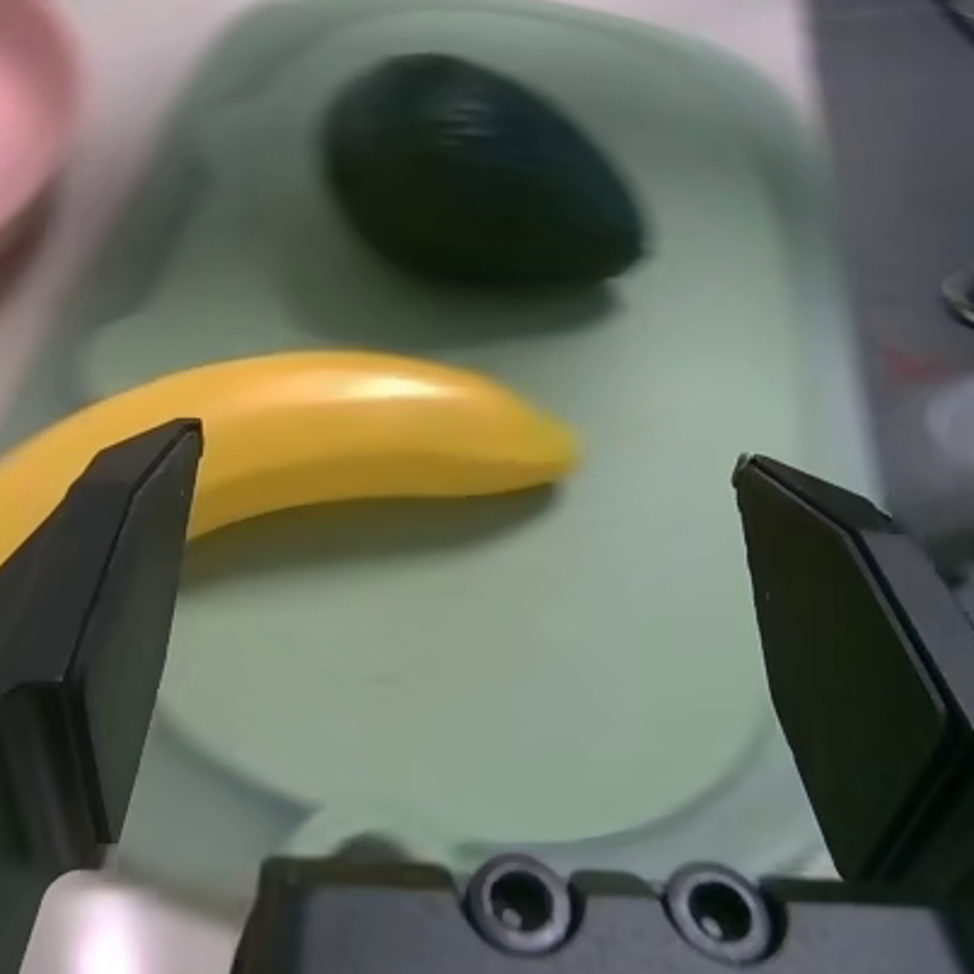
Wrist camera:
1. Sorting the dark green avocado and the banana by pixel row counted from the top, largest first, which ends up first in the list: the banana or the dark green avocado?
The banana
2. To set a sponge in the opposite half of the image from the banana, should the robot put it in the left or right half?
Right
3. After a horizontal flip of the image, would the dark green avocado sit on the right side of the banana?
No
